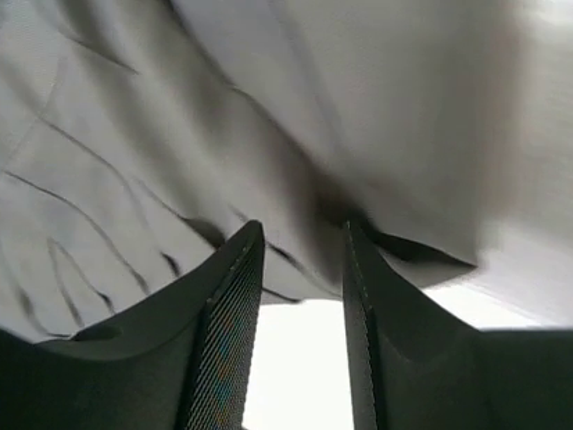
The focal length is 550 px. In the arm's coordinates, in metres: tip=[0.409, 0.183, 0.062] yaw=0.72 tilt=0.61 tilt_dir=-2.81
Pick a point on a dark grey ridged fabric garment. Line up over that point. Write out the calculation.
Dark grey ridged fabric garment: at (182, 35)
Spot straight below the gripper: (364, 167)
Error right in the image ≈ -0.073 m
Error up in the image ≈ 0.026 m
Image right, in the arm's axes = (cos(yaw), sin(yaw)) = (cos(0.72), sin(0.72)) = (0.752, 0.659)
Image up, in the arm's axes = (-sin(yaw), cos(yaw)) = (-0.659, 0.752)
Move = error right × image right + error up × image up = -0.073 × (0.752, 0.659) + 0.026 × (-0.659, 0.752) = (-0.072, -0.029) m
Goal = tip + move = (0.409, 0.183) + (-0.072, -0.029) = (0.337, 0.154) m
Distance to move = √((-0.072)² + (-0.029)²) = 0.078 m
Lined up already (within 0.02 m)? 0.078 ≥ 0.02, so no
